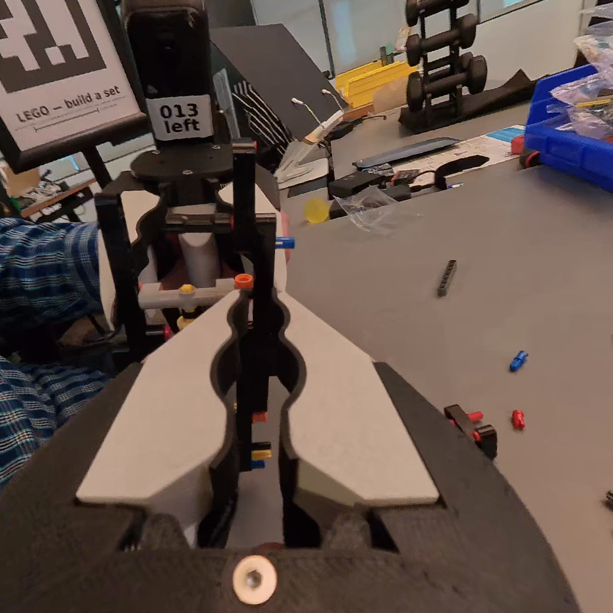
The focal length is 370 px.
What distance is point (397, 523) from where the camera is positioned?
2.39 inches

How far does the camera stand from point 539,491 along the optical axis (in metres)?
0.192

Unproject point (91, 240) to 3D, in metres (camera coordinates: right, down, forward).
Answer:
(-0.191, -0.058, 0.304)

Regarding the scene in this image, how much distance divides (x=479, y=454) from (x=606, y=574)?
14.4 cm

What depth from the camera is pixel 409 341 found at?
31.0 cm

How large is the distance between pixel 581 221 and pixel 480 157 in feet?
0.998

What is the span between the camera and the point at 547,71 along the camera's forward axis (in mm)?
4484

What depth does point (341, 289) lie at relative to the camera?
1.352 feet

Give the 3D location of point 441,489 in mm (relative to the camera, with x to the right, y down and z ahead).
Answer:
(23, 33, 67)

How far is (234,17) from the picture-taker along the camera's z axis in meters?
3.007

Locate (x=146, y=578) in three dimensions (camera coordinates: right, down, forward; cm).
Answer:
(-2.2, 3.7, 4.5)

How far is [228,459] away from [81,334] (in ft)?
8.100

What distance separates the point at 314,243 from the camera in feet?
1.788

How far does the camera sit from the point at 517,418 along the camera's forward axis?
22.3cm

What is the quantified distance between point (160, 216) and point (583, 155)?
46.1 cm

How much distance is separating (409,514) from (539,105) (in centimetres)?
63.3

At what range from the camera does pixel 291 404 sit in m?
0.082
